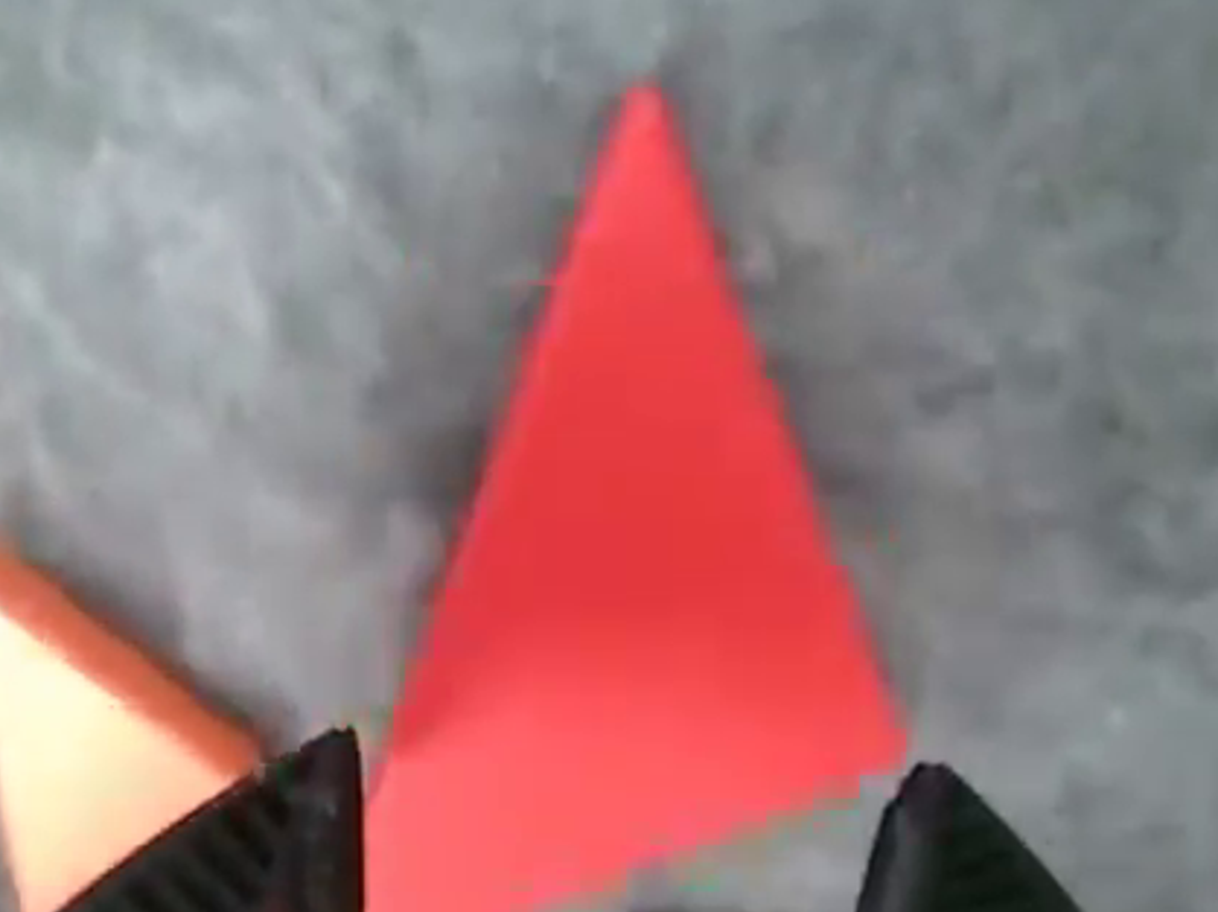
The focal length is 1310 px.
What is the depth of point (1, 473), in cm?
13.2
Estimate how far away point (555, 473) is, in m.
0.12
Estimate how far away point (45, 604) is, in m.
0.13
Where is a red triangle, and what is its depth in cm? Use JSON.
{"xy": [645, 569], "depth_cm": 12.7}
